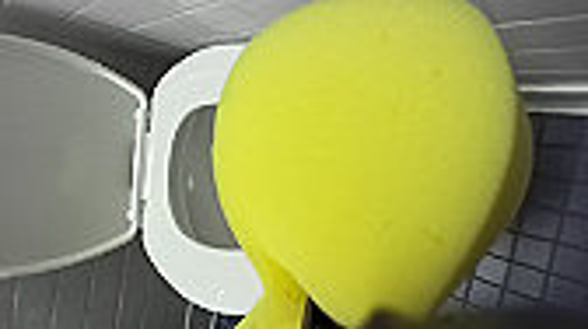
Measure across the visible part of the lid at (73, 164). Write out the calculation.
True size: about 34.8 cm
Edge pixels: (73, 54), (73, 260)
Size in the image = 260 - 54 = 206 px
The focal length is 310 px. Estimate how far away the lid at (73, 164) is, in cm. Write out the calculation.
Depth = focal length * true size / size in the image = 310 * 34.8 / 206 = 52.4 cm
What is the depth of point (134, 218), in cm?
56.4
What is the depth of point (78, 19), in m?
0.549
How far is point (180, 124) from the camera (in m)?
0.515
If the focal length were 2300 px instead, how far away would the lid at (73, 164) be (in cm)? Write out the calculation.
Depth = focal length * true size / size in the image = 2300 * 34.8 / 206 = 388.5 cm
